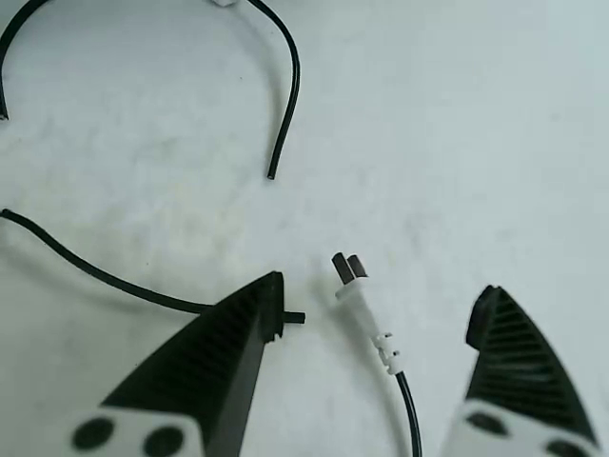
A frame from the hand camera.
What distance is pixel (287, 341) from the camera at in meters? 0.184
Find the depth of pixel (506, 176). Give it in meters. 0.236
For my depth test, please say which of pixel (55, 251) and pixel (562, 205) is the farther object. pixel (562, 205)
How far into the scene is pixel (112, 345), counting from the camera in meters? 0.176
